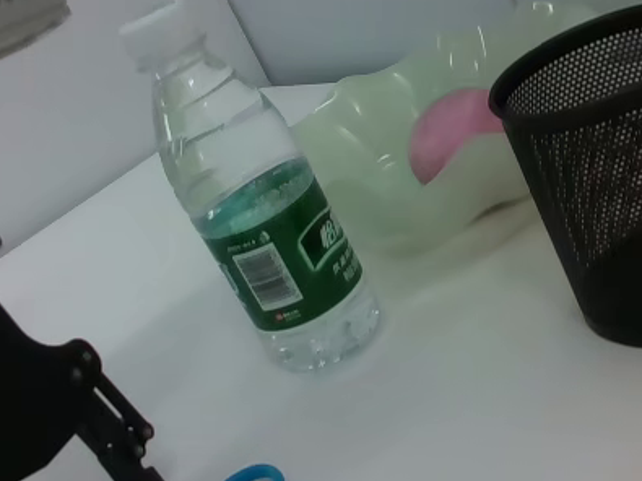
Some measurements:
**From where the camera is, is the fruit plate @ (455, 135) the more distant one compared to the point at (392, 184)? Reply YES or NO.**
NO.

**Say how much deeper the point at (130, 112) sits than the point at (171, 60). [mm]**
Roughly 546 millimeters.

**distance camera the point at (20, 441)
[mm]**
Depth: 352 millimeters.

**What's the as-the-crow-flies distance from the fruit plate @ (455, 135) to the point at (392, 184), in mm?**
Close to 108 millimeters.

